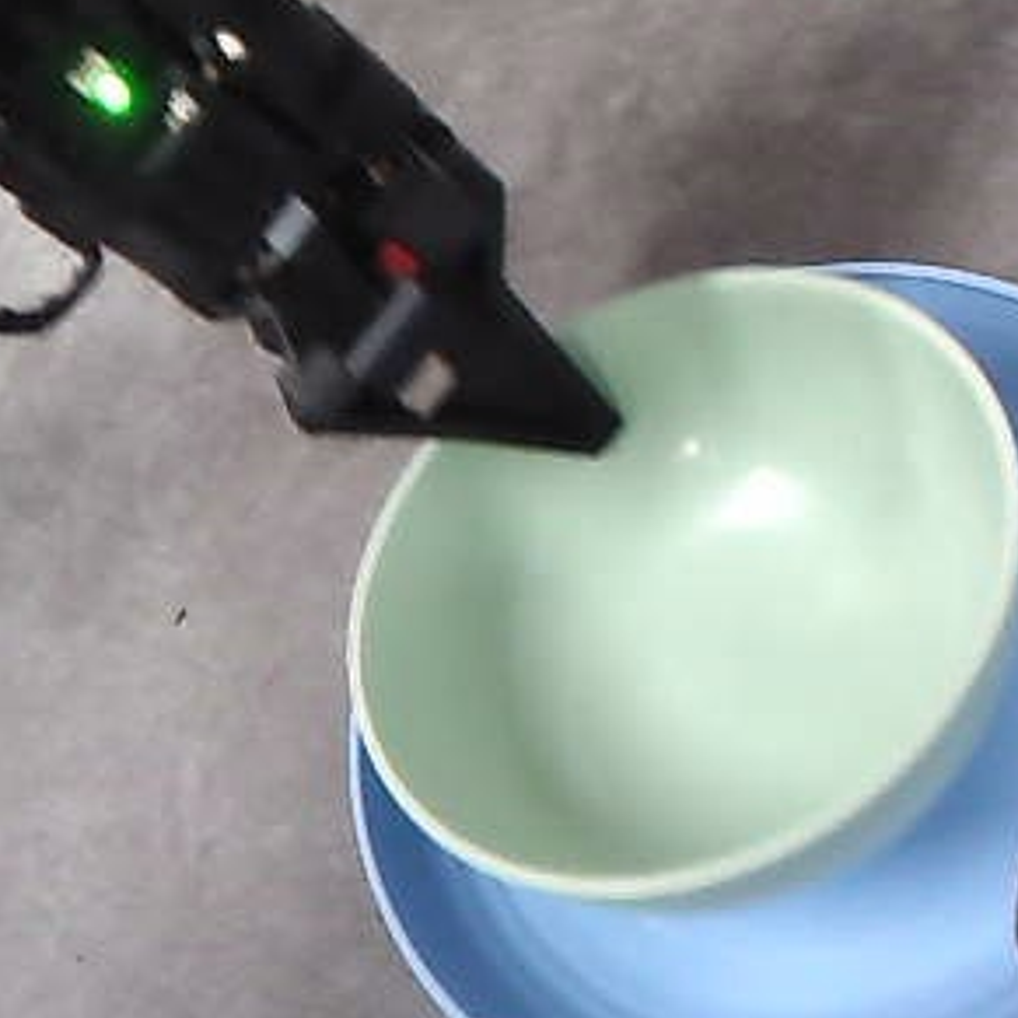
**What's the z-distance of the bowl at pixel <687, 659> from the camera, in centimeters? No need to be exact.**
Depth: 35 cm.

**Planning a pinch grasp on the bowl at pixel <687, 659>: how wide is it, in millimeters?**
Somewhere near 132 mm.

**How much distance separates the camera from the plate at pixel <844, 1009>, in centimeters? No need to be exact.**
It's about 31 cm away.

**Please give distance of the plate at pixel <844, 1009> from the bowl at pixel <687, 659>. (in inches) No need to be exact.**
It comes to 3 in.

